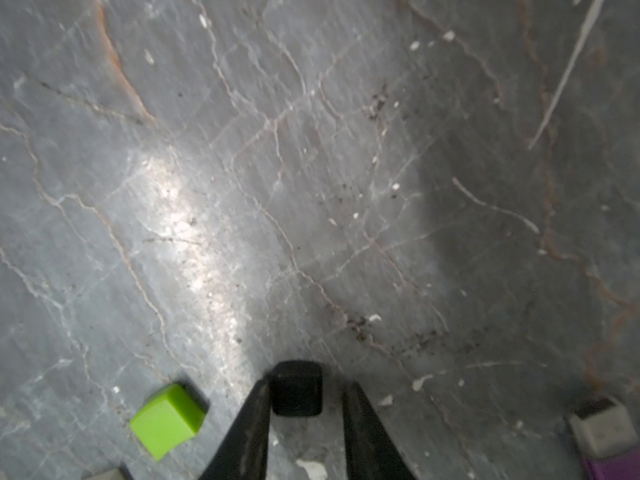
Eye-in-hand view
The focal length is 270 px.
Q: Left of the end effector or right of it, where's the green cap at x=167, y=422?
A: Left
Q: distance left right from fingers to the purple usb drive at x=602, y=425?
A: Right 3.9 inches
